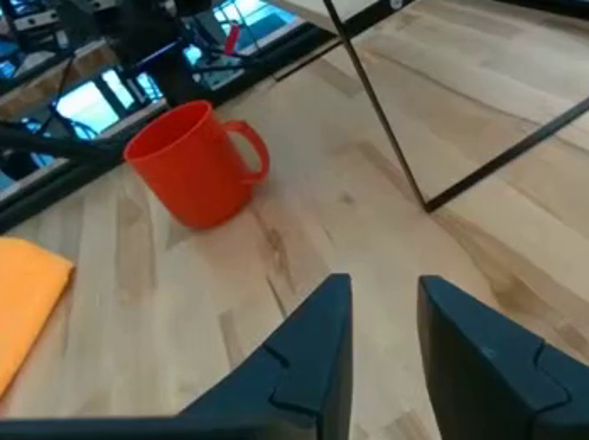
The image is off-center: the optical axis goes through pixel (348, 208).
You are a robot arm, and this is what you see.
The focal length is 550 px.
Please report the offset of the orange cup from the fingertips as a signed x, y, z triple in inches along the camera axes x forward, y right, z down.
[13.6, -5.7, -2.3]
